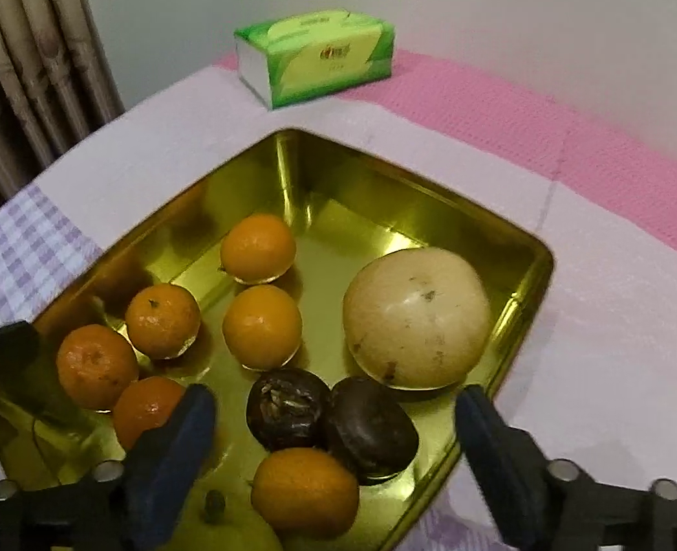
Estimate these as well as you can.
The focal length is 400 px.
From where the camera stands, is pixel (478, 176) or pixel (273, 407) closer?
pixel (273, 407)
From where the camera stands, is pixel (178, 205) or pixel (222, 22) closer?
pixel (178, 205)
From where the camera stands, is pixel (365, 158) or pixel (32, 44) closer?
pixel (365, 158)
